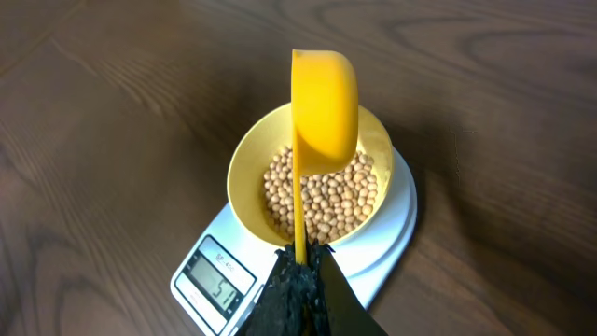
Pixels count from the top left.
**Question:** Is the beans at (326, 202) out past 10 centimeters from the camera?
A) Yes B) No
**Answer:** A

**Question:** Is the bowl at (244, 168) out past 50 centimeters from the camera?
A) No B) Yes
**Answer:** A

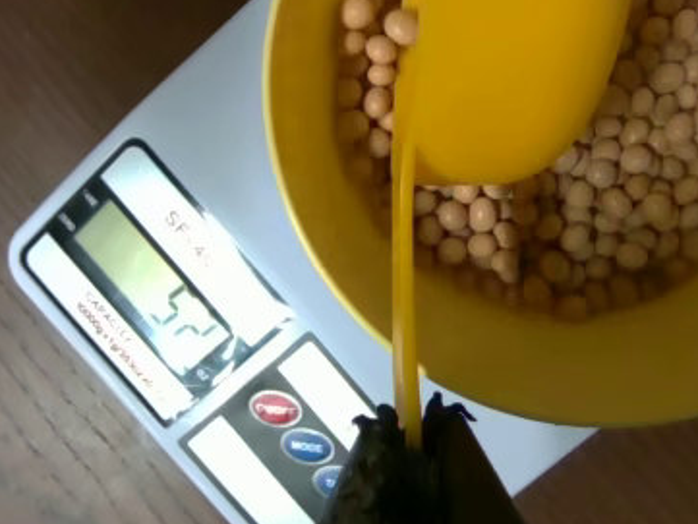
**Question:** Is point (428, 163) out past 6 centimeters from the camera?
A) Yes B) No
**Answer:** A

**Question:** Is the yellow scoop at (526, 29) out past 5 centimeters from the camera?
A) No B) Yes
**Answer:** B

